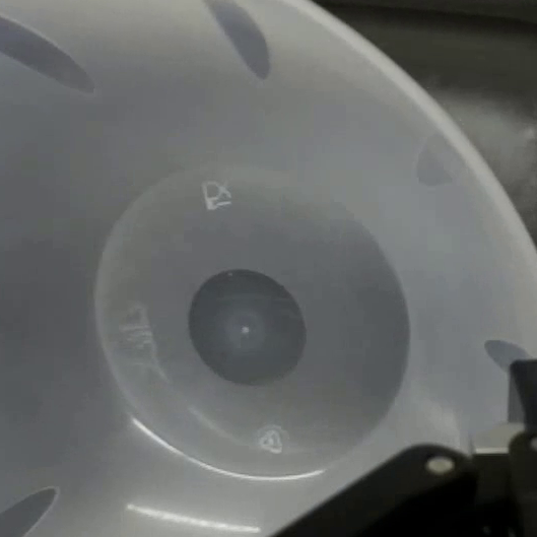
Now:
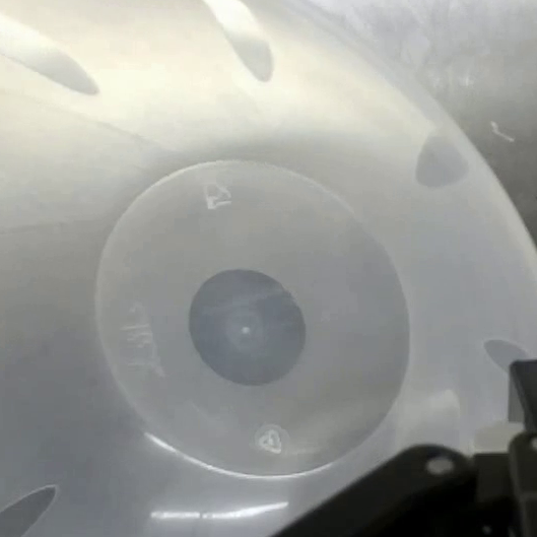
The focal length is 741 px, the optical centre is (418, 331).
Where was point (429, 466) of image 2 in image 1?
on the gripper
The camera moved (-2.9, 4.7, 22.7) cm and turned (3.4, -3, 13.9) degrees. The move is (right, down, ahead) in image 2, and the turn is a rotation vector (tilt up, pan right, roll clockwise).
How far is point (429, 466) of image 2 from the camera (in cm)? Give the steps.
Same point in image 1: it moves with the camera, so can't triangulate
Estimated depth ≈ 11.9 cm
